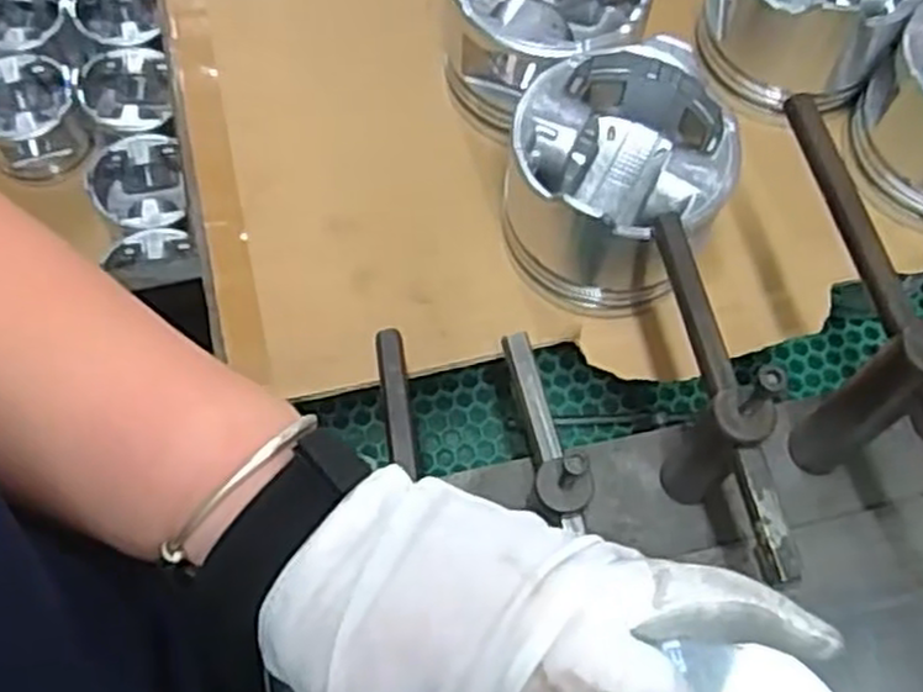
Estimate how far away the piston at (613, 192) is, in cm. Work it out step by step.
Edges: (625, 45), (624, 312)
Physical size ≈ 12.7 cm
Apparent size = √((625 - 624)² + (312 - 45)²) = 267 px
Focal length ≈ 890 px
Distance = focal length · physical size / apparent size = 890 · 12.7 / 267 = 42.3 cm
